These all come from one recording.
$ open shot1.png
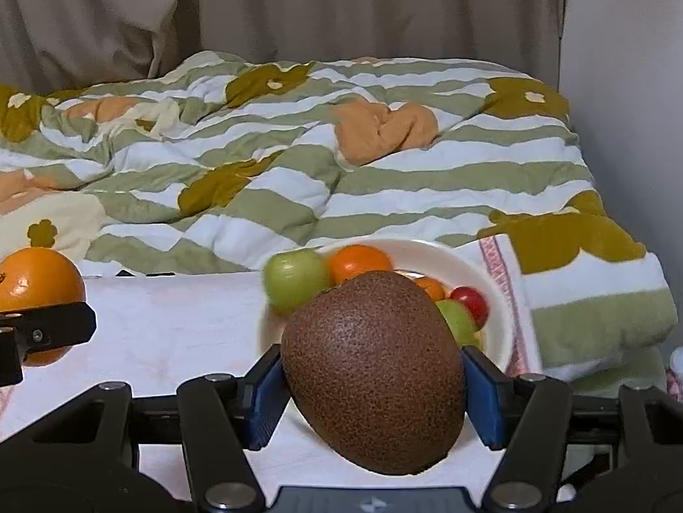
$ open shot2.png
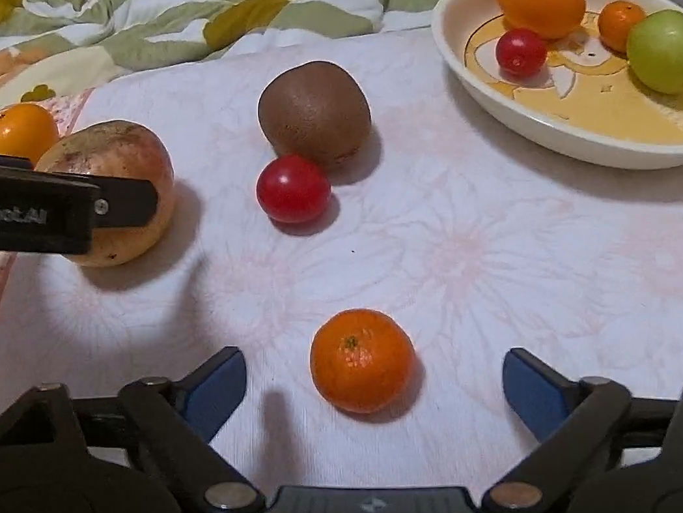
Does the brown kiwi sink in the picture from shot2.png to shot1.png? Yes
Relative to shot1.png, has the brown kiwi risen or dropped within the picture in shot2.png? Risen
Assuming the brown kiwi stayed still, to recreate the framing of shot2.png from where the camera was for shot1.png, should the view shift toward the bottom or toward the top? Toward the bottom
